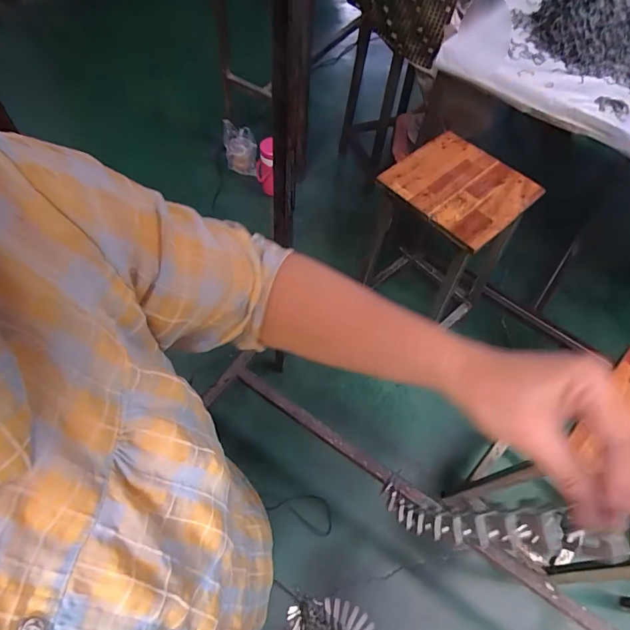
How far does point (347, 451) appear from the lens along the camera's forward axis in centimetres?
98.4

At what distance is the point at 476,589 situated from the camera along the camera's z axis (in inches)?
48.62

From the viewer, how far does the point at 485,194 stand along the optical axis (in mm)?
1034

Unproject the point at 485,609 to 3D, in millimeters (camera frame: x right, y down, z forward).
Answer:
(486, 837, 1208)

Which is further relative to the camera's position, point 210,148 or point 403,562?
point 210,148

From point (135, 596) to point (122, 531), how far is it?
0.101 ft

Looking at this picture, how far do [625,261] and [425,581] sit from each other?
152.7 cm

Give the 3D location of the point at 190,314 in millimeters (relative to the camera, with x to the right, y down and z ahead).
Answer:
(-83, 0, 288)

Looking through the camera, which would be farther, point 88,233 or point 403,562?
point 403,562

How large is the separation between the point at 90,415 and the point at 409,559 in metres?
1.215

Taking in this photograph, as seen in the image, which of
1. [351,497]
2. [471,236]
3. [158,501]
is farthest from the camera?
[351,497]

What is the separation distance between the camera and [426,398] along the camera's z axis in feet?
4.648

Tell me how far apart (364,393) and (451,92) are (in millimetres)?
1030

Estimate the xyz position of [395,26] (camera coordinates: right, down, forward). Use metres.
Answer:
(0.246, -0.883, 1.330)

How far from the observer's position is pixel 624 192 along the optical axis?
1721mm

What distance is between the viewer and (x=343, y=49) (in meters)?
2.466

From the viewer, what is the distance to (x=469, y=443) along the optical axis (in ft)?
4.180

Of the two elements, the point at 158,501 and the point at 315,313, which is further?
the point at 315,313

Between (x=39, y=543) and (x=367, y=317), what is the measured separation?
9.17 inches

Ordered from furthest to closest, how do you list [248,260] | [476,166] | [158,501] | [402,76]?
[402,76] → [476,166] → [248,260] → [158,501]

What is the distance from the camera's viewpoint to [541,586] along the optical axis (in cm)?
86.1

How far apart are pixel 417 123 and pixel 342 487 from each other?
1332 millimetres

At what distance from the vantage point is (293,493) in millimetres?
1240
